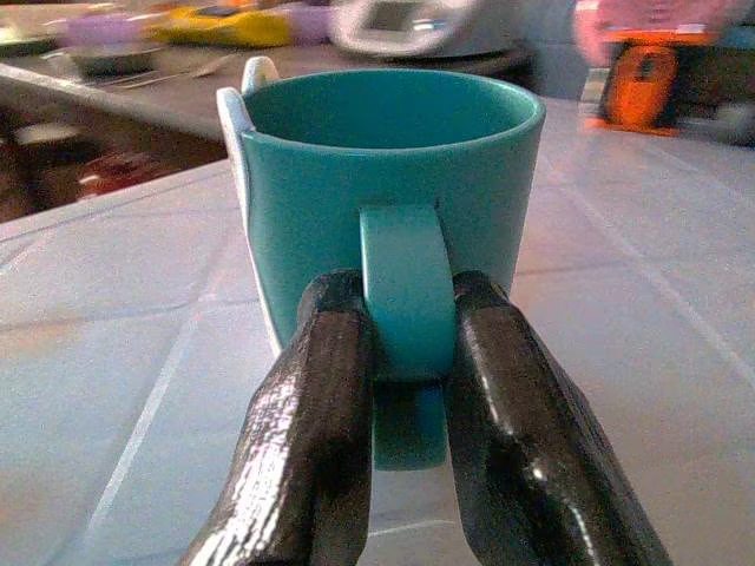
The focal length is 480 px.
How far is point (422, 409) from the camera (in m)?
0.082
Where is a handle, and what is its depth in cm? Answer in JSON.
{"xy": [405, 258], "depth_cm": 8.3}
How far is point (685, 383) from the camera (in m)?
0.173
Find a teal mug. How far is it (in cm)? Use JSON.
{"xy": [392, 173], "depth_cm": 9.0}
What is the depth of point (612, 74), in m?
0.440
